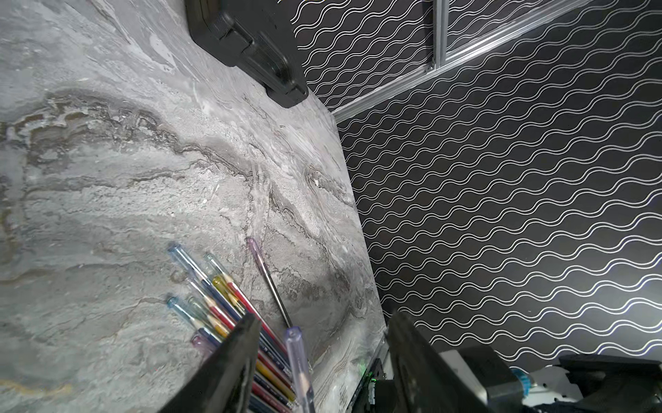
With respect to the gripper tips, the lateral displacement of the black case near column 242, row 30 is 11.1 centimeters left.
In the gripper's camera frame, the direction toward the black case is up.
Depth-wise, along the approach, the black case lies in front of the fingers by 30.7 centimeters.
